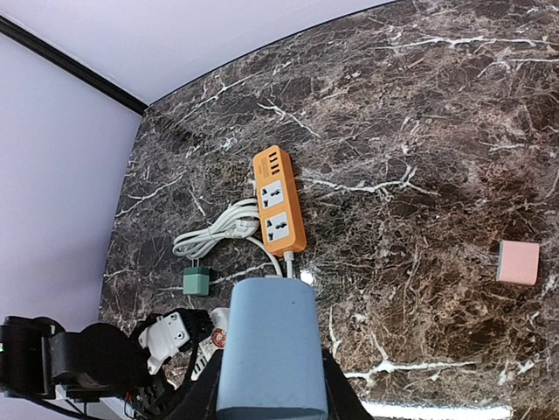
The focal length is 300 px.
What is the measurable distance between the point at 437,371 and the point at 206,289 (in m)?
0.351

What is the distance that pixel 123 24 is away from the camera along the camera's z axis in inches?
22.18

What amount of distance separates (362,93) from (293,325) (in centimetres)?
42.3

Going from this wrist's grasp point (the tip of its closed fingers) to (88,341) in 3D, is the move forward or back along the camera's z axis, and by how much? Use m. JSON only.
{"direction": "forward", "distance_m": 0.112}

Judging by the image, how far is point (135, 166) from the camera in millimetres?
746

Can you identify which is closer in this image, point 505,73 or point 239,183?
point 505,73

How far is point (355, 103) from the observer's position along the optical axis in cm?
42.2

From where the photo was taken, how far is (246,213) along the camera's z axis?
419 millimetres

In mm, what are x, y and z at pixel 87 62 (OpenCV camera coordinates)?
(-526, -423, 676)

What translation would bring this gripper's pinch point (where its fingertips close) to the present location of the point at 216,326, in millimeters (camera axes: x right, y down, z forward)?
(-63, 79, 224)

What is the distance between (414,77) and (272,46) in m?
0.334

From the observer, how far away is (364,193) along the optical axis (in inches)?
14.68

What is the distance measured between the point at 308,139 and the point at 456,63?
0.853 ft

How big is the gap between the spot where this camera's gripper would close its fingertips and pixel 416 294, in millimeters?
265

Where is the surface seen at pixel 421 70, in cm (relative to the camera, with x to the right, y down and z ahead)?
(22.3, -20.8, 37.4)

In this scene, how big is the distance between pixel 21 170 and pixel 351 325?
78.7 centimetres

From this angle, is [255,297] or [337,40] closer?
[255,297]

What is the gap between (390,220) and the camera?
343 millimetres

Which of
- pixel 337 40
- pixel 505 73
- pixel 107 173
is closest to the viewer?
pixel 505 73

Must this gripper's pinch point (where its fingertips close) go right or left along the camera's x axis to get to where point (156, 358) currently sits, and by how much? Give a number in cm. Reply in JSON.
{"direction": "left", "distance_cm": 13.1}

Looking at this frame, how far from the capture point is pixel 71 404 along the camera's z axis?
1.742 feet

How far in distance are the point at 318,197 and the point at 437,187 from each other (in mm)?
161

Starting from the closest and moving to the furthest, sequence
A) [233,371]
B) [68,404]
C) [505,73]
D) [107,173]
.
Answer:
[233,371], [505,73], [68,404], [107,173]

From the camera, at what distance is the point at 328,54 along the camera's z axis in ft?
1.586

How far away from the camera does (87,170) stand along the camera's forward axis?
72.2 centimetres

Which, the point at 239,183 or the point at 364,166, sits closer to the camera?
the point at 364,166

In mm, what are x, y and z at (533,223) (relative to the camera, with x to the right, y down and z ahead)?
(288, 14, 242)
